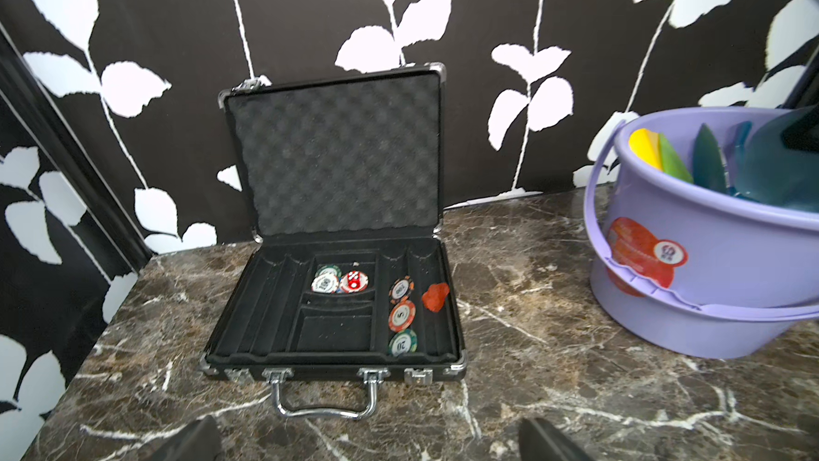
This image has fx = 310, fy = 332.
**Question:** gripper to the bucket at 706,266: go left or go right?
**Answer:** I'm going with right.

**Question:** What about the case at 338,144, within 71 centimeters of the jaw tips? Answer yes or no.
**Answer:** yes

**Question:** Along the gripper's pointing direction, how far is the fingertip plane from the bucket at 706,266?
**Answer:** Looks like 16.6 centimeters.

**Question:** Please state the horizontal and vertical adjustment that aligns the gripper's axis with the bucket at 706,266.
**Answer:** Go 28.5 centimeters right and 3.8 centimeters down.

